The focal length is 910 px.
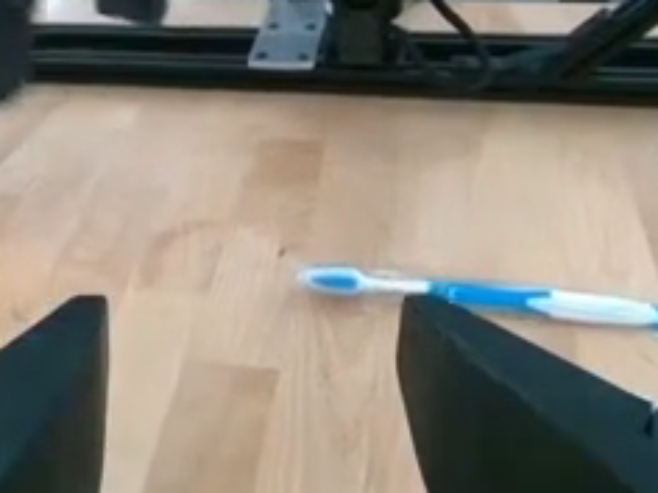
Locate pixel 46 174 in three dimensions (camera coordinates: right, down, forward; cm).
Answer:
(-19.2, -4.9, 59.2)

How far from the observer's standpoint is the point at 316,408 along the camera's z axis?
436mm

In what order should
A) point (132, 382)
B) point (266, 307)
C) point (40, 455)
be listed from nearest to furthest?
point (40, 455) < point (132, 382) < point (266, 307)

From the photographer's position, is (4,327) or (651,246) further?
(651,246)

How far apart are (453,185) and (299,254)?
11.7cm

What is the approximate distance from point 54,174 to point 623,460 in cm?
56.3

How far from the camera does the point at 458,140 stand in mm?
627

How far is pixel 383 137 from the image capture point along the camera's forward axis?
0.630 metres

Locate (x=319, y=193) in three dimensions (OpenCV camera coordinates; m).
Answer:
(-0.008, -0.034, 0.577)

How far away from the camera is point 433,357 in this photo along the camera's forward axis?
10.0 centimetres

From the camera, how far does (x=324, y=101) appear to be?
67.0cm

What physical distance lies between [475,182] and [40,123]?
0.311 meters

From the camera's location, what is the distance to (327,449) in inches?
16.42

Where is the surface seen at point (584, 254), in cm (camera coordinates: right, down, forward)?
(13.7, 0.3, 53.1)

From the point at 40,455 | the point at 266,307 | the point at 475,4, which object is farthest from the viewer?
the point at 475,4

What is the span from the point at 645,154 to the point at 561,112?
65mm

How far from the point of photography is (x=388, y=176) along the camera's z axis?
1.944ft

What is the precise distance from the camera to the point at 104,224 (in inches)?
21.49

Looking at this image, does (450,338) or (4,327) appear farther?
(4,327)

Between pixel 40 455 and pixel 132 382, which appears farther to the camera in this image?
pixel 132 382

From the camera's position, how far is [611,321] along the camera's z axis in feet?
1.597

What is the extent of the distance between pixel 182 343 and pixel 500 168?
0.247m

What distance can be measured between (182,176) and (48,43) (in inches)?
8.95
